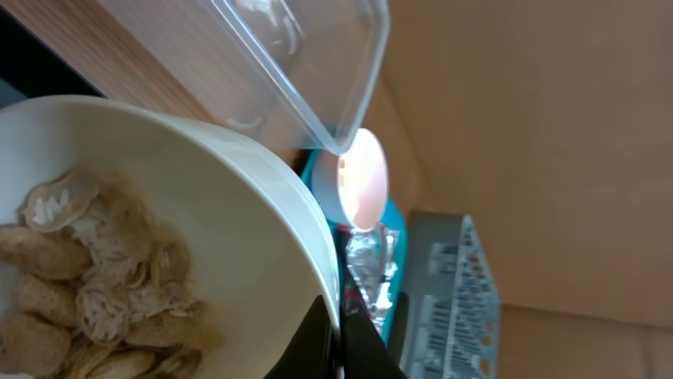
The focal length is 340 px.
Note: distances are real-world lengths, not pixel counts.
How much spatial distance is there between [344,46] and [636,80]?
0.405 metres

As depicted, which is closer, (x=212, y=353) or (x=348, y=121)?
(x=212, y=353)

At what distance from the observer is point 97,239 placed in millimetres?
123

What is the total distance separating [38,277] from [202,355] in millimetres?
62

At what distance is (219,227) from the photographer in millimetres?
123

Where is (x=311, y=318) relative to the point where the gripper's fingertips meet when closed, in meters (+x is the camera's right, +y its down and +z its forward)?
(-0.005, -0.005, -0.018)

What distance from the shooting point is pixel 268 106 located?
1.097 ft

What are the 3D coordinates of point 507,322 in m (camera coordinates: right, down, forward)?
(0.571, 0.445, 1.143)

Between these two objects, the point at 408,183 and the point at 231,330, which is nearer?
the point at 231,330

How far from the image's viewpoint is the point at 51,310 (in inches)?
4.56

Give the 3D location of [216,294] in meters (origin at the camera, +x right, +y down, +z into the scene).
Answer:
(-0.046, 0.039, 0.129)

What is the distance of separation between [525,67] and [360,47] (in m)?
0.291

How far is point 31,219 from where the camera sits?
11.1 centimetres

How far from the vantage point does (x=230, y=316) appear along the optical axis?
12.9 cm

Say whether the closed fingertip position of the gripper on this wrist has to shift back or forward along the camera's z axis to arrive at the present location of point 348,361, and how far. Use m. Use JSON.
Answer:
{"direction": "back", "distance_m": 0.033}

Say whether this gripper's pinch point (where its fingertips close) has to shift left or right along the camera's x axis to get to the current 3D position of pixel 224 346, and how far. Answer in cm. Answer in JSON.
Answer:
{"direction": "left", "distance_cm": 4.2}

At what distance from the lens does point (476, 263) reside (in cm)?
80.1

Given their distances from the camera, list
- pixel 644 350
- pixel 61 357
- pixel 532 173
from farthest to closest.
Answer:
pixel 644 350, pixel 532 173, pixel 61 357

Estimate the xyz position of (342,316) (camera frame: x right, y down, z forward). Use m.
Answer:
(0.001, 0.029, 0.080)

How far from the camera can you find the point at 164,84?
0.243 meters

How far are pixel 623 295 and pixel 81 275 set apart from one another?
45.05 inches

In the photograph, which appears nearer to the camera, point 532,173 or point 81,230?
point 81,230

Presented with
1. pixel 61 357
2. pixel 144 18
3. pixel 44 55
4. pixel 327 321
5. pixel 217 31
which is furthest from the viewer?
pixel 217 31

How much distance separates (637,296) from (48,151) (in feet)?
3.833

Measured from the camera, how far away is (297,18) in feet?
1.204

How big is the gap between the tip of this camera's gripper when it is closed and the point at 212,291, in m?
0.058

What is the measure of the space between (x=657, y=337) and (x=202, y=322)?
1293mm
